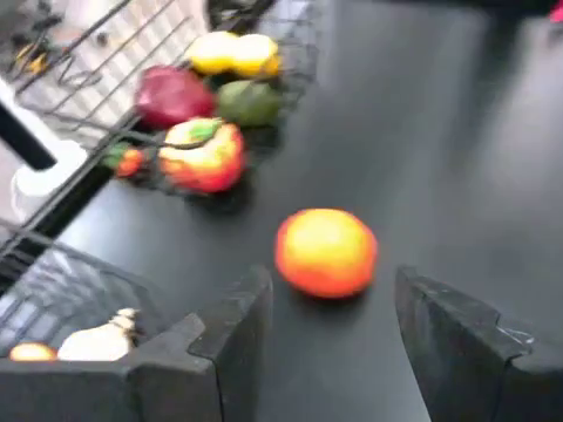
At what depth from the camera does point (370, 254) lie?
291mm

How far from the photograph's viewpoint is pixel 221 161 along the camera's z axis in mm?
372

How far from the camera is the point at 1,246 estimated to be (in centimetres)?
39.0

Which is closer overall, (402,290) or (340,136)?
(402,290)

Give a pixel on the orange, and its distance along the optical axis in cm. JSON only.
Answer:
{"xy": [325, 251], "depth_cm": 27.5}

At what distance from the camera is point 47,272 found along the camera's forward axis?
0.38 meters

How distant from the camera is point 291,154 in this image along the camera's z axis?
426mm

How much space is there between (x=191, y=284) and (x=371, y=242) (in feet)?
0.55

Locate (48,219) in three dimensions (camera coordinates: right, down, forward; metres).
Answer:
(-0.248, 0.009, 0.415)

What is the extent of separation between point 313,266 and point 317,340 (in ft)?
0.22

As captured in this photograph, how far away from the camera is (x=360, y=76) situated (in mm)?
483

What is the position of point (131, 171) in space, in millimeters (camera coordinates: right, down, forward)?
(-170, -45, 442)

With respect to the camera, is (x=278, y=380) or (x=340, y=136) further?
(x=340, y=136)

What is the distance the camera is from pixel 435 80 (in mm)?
457

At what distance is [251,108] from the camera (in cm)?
42.8

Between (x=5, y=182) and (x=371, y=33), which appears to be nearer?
(x=371, y=33)

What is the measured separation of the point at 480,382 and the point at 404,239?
0.950 ft

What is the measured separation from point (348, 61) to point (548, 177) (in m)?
0.28
